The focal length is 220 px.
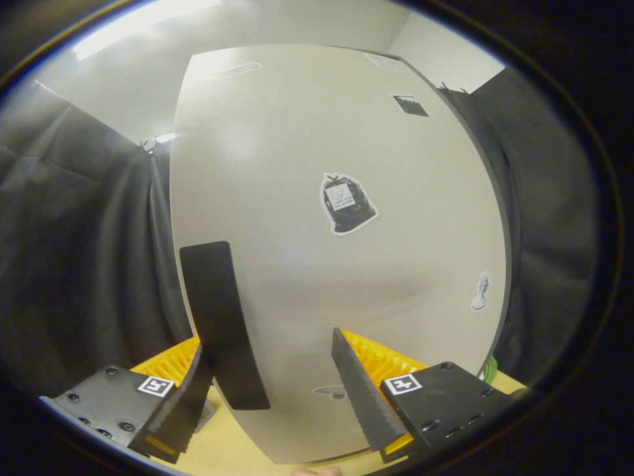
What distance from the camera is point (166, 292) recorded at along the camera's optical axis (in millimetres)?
637

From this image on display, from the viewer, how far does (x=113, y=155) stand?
488 mm

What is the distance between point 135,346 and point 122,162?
81.5cm

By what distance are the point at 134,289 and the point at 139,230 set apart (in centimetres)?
26.5

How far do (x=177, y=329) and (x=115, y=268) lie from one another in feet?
1.154

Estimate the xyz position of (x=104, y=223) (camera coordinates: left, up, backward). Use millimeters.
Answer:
(694, 69, -452)

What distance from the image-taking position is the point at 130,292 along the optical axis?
51.8 cm

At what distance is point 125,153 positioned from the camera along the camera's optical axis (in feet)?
1.842

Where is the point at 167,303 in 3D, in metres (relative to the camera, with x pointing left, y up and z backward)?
(0.550, -0.282, -0.631)

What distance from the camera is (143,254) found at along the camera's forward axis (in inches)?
24.54

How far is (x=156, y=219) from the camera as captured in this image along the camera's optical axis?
679 millimetres

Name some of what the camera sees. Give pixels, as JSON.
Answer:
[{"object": "black bag", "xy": [347, 203]}]

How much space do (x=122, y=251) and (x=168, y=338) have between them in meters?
0.425

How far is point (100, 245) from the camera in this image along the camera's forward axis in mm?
425

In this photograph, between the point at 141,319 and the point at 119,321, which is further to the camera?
the point at 141,319

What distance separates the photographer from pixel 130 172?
0.601 metres
